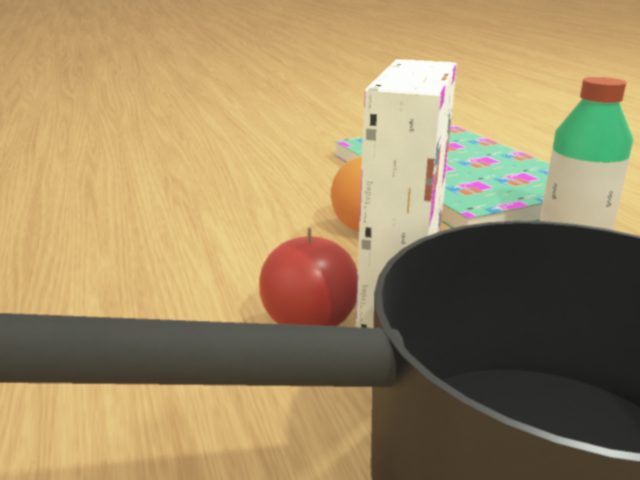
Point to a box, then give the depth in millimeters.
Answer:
(401, 166), 313 millimeters

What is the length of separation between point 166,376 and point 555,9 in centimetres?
247.5

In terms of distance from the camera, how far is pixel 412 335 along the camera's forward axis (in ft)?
1.06

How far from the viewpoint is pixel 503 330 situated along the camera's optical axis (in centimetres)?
35.2

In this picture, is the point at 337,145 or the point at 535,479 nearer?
the point at 535,479

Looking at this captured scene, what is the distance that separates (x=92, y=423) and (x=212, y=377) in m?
0.15

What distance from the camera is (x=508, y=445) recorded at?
19.3cm

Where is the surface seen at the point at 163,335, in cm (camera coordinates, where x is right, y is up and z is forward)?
(-5.1, -3.1, 20.7)

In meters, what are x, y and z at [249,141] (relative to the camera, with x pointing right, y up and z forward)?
(-0.087, 0.122, 0.781)

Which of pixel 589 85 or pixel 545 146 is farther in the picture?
pixel 545 146

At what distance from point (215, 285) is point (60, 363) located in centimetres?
26.0

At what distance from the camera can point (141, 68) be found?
1211 millimetres

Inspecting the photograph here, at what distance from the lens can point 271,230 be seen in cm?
54.3

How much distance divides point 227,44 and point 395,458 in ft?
4.55

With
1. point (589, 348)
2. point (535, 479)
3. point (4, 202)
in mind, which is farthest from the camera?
point (4, 202)

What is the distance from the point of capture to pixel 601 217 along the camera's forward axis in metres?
0.48

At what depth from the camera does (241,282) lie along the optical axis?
1.511 ft

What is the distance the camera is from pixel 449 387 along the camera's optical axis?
0.20 metres
